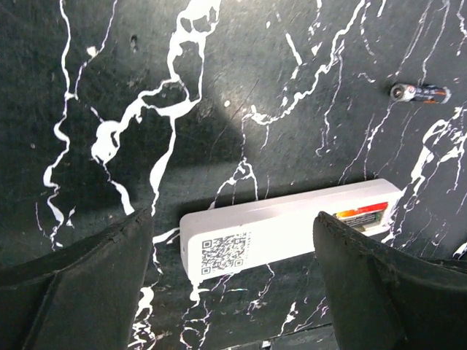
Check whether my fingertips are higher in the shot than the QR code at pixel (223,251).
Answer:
yes
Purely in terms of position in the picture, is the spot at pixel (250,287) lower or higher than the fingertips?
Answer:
lower
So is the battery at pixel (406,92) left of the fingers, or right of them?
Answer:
right
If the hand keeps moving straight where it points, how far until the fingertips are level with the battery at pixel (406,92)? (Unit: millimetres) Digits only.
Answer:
71
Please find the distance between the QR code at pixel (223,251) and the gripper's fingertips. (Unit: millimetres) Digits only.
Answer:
32
